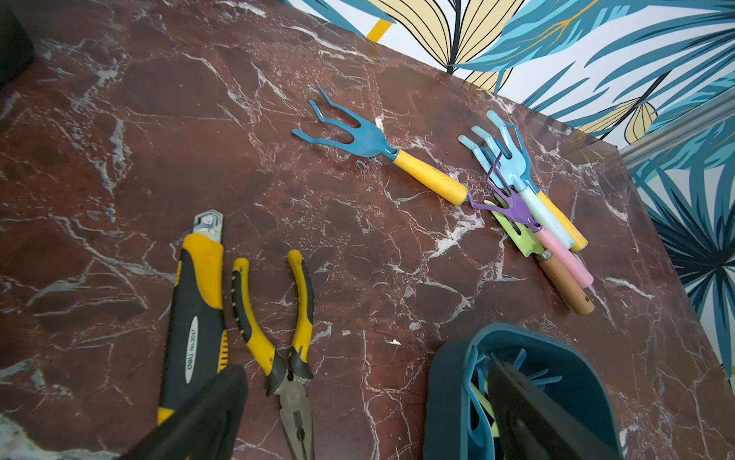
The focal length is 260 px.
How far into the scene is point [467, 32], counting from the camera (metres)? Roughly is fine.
~0.40 m
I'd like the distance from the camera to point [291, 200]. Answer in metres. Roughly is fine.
~0.26 m
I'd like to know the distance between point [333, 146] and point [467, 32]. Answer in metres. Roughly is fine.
~0.30 m
